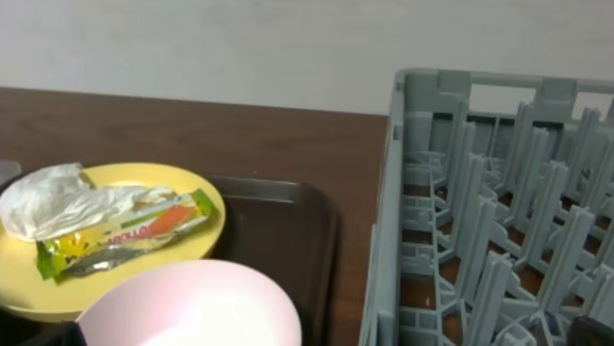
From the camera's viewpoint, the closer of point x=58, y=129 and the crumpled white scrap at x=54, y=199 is the crumpled white scrap at x=54, y=199.
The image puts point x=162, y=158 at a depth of 0.502 m.
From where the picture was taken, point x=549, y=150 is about 0.457 m away.
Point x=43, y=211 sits 0.367 m from the camera.
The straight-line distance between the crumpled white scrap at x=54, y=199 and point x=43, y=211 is 0.011 m.
